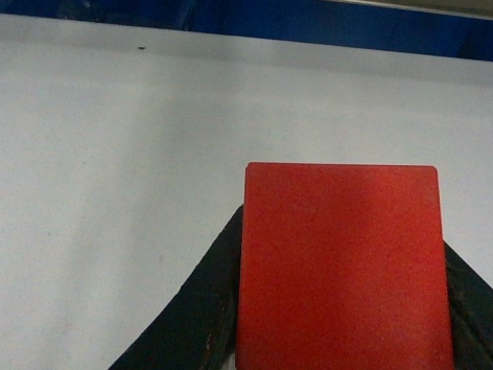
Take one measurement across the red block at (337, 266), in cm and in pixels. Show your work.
Actual span ≈ 3.7 cm
Opposite edges: (240, 266), (445, 266)
Span in the image = 445 - 240 = 205 px
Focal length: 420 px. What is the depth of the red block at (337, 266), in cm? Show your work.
Depth = focal length × actual span / span in the image = 420 × 3.7 / 205 = 7.6 cm
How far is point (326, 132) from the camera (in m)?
0.353
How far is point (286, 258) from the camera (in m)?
0.073
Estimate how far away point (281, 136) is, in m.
0.344
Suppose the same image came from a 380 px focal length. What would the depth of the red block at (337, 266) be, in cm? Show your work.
Depth = focal length × actual span / span in the image = 380 × 3.7 / 205 = 6.9 cm
